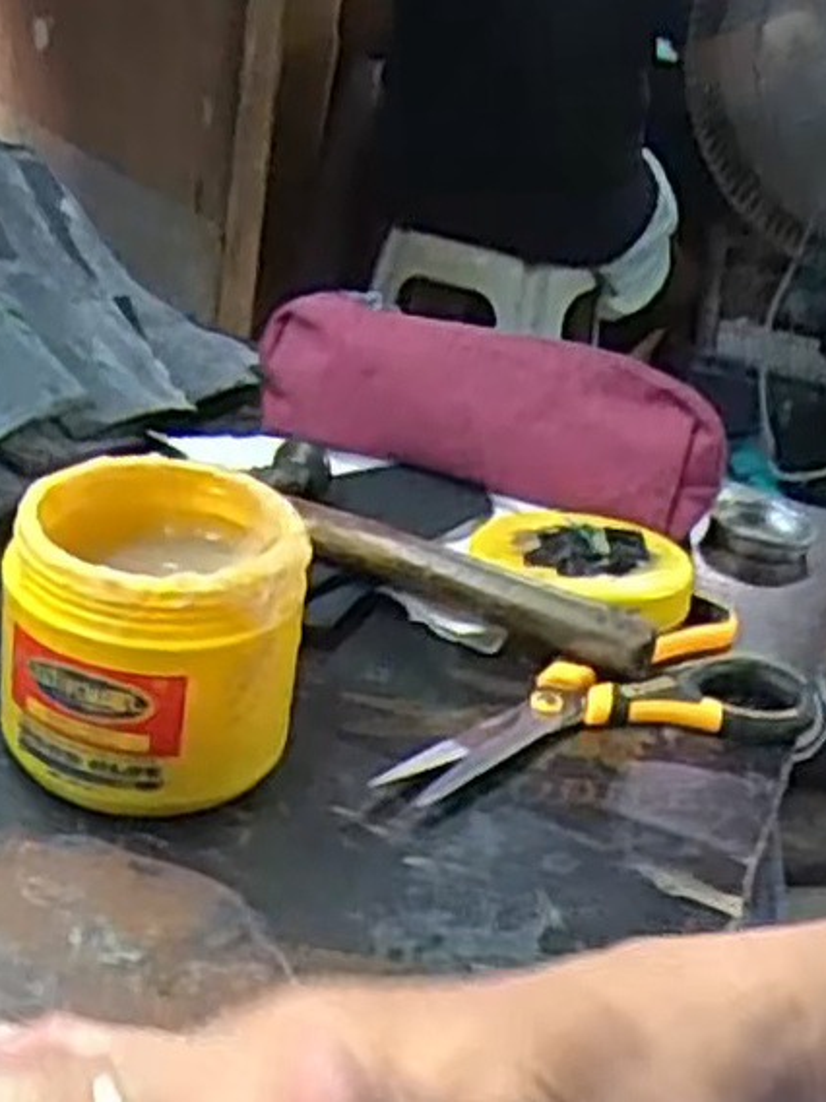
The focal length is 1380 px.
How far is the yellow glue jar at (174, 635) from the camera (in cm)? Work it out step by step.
Endpoints: (154, 453), (154, 816)
Real size ≈ 11.8 cm
Size in pixels = 816 - 453 = 363 px
Depth = focal length · real size / size in pixels = 1380 · 11.8 / 363 = 44.9 cm
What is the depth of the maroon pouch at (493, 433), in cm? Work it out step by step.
Endpoints: (258, 345), (725, 468)
Real size ≈ 22.9 cm
Size in pixels = √((725 - 258)² + (468 - 345)²) = 483 px
Depth = focal length · real size / size in pixels = 1380 · 22.9 / 483 = 65.4 cm
